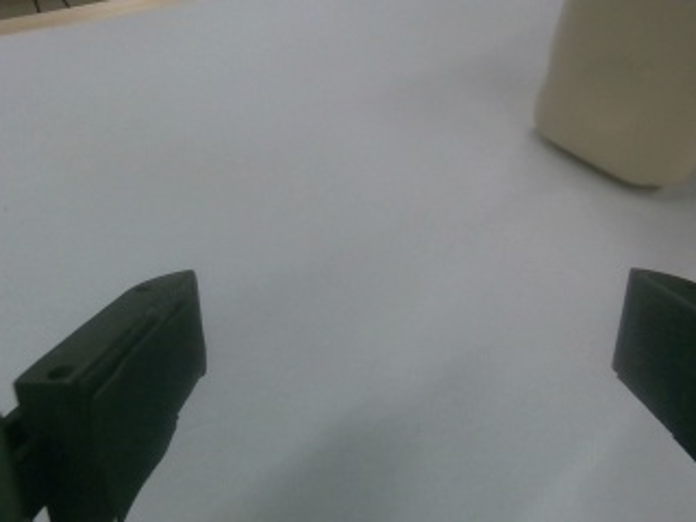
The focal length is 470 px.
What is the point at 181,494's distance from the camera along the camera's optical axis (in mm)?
135

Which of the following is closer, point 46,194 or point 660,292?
point 660,292

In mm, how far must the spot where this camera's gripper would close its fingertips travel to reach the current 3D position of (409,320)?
64

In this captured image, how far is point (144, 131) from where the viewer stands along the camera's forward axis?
0.254 m

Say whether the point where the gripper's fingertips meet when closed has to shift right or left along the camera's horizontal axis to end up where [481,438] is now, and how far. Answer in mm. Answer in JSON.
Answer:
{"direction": "right", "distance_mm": 28}

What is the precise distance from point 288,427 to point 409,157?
5.87 inches

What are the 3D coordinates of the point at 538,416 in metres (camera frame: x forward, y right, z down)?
(0.149, 0.061, 0.050)

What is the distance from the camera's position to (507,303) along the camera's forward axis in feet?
0.588

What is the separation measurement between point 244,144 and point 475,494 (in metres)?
0.192

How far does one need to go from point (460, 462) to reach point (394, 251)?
8.8 centimetres

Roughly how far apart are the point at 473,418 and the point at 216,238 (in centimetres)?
12.4

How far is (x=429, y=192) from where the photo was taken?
22.3 centimetres

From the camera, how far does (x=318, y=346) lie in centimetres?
16.7

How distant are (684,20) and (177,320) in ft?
0.653

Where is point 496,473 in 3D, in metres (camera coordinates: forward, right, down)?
(0.137, 0.044, 0.063)

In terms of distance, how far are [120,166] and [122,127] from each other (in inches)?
1.43

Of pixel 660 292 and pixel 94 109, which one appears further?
pixel 94 109

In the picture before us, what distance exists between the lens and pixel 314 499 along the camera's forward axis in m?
0.133

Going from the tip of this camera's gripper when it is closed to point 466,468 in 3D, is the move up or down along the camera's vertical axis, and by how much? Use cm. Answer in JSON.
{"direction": "down", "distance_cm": 5.4}

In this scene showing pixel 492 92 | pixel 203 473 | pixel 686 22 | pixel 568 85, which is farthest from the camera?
pixel 492 92

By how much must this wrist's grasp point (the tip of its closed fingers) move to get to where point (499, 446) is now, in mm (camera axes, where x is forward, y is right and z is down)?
(29, 33, 49)

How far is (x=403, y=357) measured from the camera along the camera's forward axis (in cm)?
16.4

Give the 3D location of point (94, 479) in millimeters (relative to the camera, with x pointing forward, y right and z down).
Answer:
(62, -33, 28)

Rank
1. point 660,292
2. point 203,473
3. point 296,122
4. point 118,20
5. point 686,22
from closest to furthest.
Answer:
1. point 660,292
2. point 203,473
3. point 686,22
4. point 296,122
5. point 118,20

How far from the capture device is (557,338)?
0.554 ft

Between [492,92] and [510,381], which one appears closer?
[510,381]

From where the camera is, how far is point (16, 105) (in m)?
0.273
